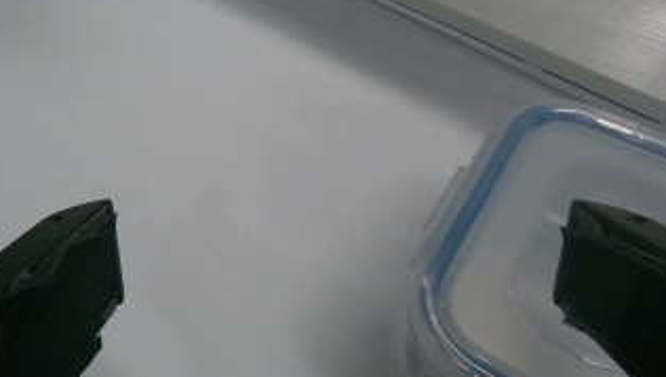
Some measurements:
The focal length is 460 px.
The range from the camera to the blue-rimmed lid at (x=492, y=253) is 0.114 meters.
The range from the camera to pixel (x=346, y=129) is 0.203 meters.
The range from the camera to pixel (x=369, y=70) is 0.223 meters.
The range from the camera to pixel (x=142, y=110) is 0.205 meters.
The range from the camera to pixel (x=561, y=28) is 0.218 meters.
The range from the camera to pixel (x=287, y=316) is 0.156 meters.
